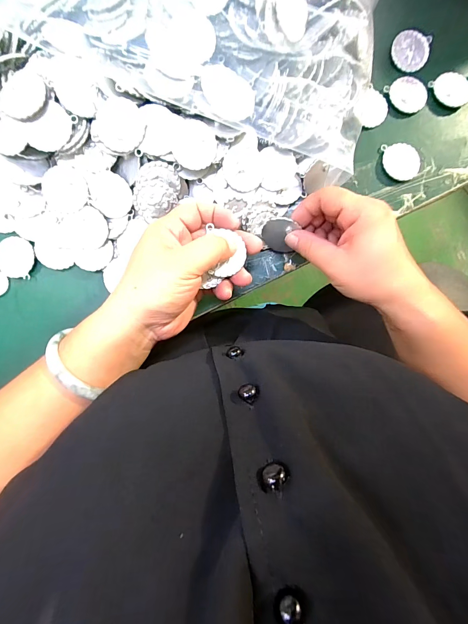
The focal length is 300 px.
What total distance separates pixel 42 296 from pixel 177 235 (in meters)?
0.156

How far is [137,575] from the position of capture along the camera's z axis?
0.372 ft

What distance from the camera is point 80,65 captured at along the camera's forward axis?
241 mm

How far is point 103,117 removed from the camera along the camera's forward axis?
0.241 metres

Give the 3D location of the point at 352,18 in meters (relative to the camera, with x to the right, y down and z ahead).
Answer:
(0.099, -0.245, 0.254)

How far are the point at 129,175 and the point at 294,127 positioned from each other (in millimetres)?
147

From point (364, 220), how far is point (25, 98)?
0.272 m

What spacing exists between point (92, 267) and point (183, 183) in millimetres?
115

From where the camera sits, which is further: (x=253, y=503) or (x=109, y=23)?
(x=109, y=23)

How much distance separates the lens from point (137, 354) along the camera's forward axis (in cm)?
22.6

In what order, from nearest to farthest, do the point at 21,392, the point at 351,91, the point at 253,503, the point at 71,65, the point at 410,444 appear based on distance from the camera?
the point at 253,503 → the point at 410,444 → the point at 21,392 → the point at 71,65 → the point at 351,91

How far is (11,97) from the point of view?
9.18 inches

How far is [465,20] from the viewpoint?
307mm

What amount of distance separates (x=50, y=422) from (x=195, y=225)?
0.176 metres

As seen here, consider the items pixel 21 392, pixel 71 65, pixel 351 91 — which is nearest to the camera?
pixel 21 392

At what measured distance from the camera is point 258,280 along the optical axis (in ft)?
0.967

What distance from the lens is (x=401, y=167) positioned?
29.7cm

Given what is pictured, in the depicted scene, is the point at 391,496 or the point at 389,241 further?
the point at 389,241

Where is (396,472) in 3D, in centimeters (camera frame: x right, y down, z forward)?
(7.2, 7.1, 13.4)

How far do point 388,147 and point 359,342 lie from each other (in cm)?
28.0

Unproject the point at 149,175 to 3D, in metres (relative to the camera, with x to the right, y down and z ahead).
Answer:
(-0.071, -0.115, 0.257)

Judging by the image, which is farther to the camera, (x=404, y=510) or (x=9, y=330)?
(x=9, y=330)

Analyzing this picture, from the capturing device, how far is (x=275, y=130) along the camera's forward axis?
256 mm
